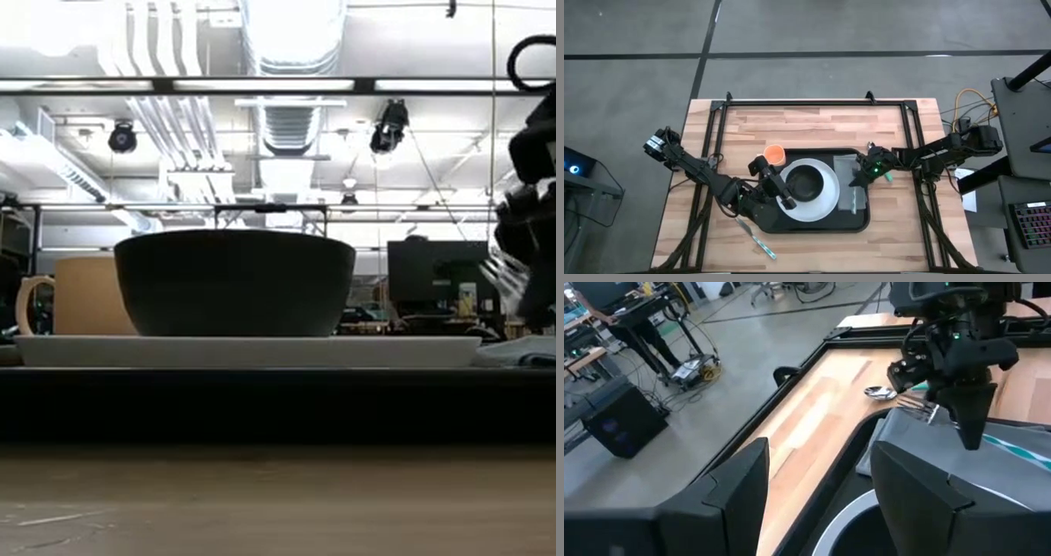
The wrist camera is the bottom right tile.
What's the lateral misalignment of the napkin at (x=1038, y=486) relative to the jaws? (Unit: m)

0.256 m to the right

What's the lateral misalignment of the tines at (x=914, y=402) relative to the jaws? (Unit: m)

0.190 m to the right

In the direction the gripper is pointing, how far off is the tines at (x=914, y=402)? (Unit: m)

roughly 0.351 m

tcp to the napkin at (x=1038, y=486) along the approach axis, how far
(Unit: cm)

roughly 16.1 cm

